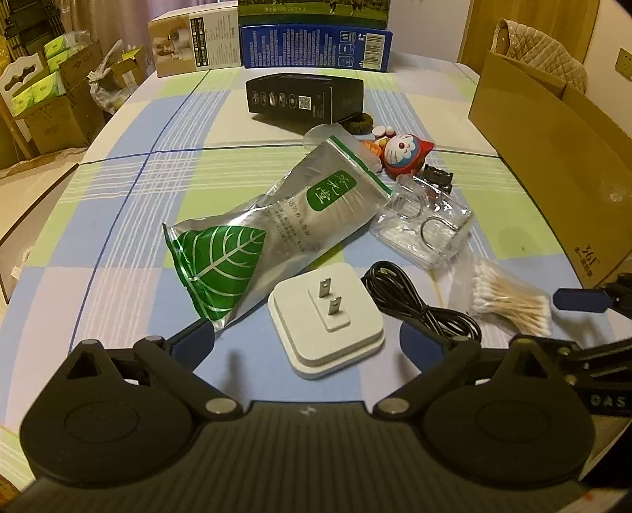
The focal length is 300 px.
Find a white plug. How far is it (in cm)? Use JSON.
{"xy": [328, 321], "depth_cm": 16.0}
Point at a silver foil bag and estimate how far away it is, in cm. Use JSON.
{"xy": [231, 259], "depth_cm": 18.5}
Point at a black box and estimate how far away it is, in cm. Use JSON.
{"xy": [297, 97], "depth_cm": 29.2}
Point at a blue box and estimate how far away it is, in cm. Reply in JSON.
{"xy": [266, 45], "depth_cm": 43.2}
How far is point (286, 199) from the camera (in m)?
0.195
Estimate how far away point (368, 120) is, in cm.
32.9
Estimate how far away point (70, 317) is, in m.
0.179
